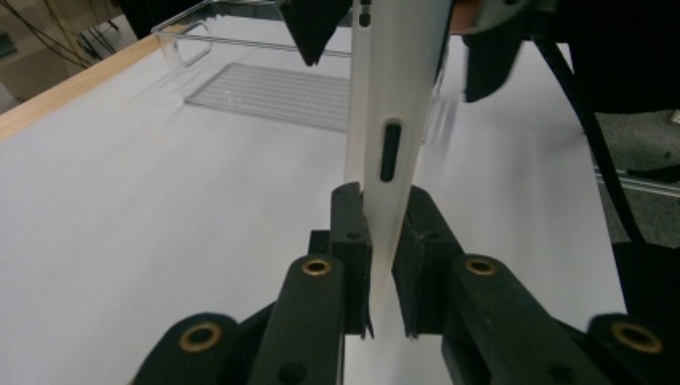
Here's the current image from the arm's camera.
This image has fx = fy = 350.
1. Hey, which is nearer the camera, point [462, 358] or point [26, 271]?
Point [462, 358]
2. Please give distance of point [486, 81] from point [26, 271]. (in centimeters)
28 cm
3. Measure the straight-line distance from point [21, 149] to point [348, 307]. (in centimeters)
38 cm
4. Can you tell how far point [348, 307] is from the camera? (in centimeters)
8 cm
